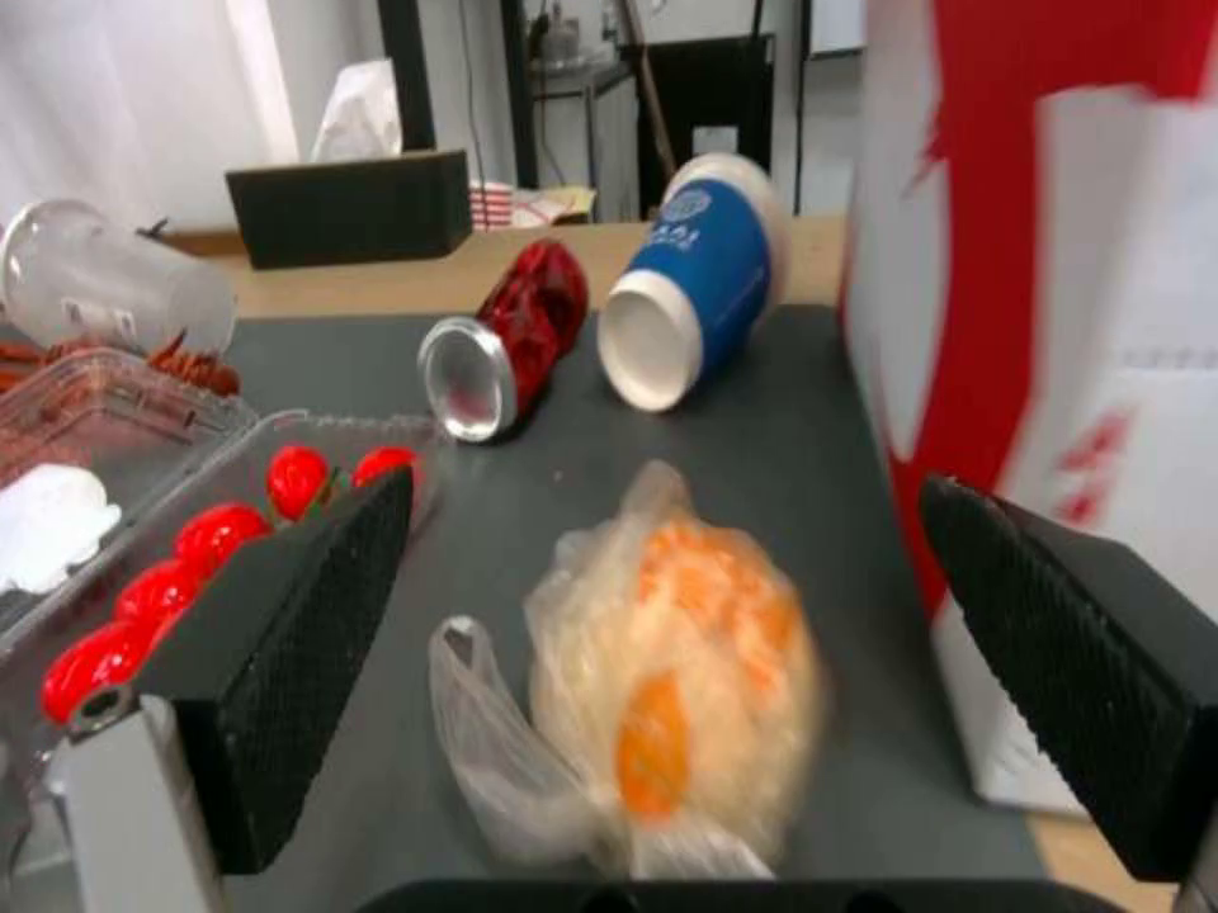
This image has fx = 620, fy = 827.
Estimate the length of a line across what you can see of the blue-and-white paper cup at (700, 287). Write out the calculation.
Real span ≈ 8.5 cm
Edge pixels: (635, 253), (759, 318)
Span in pixels = √((759 − 635)² + (318 − 253)²) = 140 px
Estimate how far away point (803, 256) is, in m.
0.552
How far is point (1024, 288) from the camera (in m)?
0.142
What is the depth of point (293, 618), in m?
0.079
